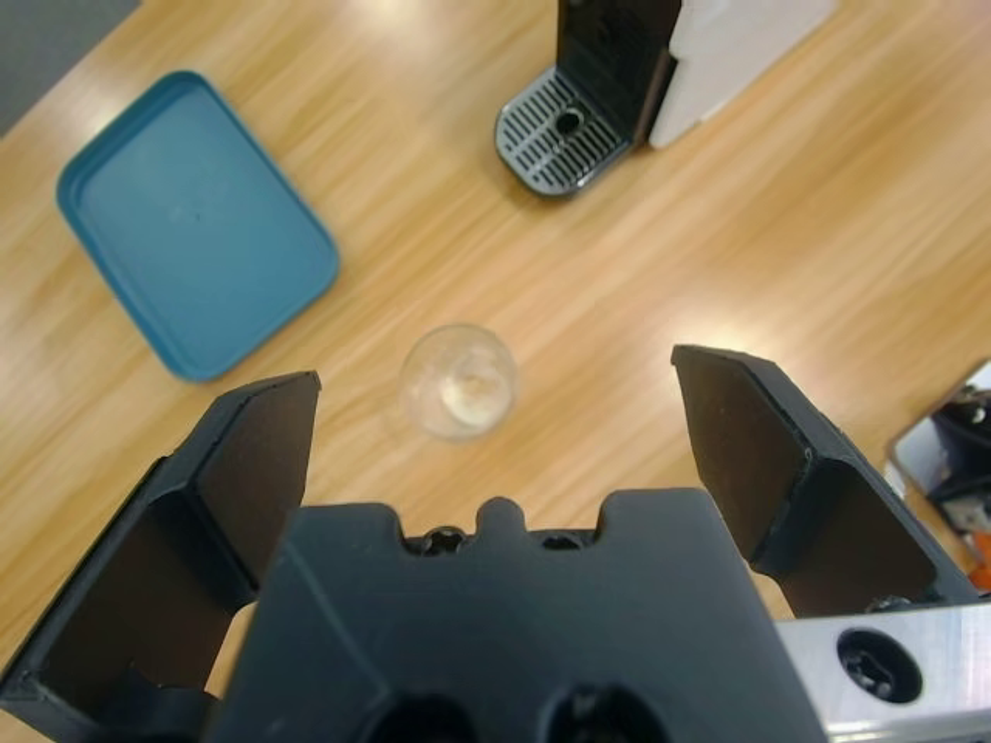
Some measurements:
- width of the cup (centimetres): 9.1
